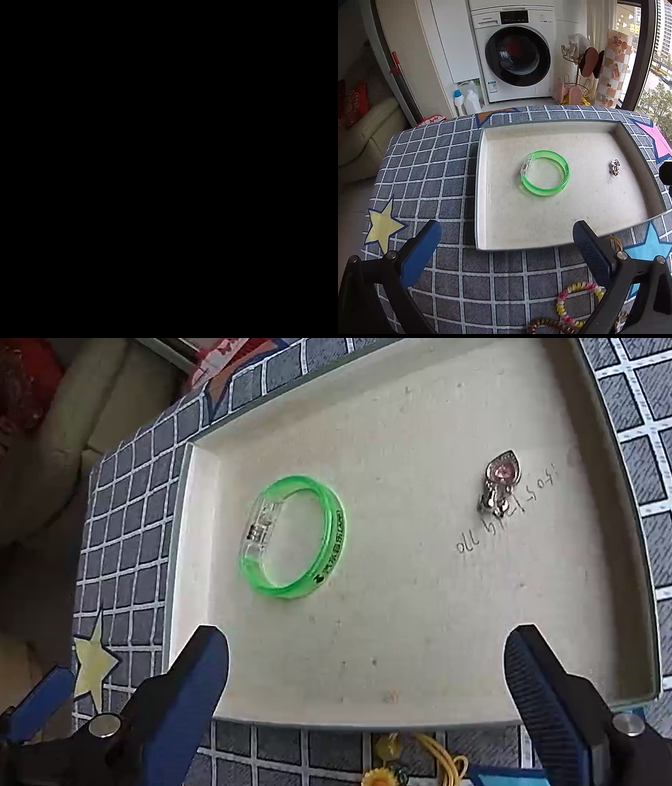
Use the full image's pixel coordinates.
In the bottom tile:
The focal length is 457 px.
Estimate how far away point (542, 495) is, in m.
0.208
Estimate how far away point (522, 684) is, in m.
0.097
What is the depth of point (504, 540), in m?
0.213
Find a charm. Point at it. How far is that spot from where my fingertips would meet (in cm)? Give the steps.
Where the fingertips would meet: pixel (368, 641), depth ≈ 12.9 cm
Charm: pixel (497, 484), depth ≈ 21.9 cm
Ahead = object depth - fingertip depth = 21.9 - 12.9 = 9.0 cm
Right of the fingertips ≈ 6.5 cm
Down from the fingertips ≈ -5.2 cm
Total distance = √(ahead² + right² + down²) = √(9.0² + 6.5² + (-5.2)²) = 12.3 cm
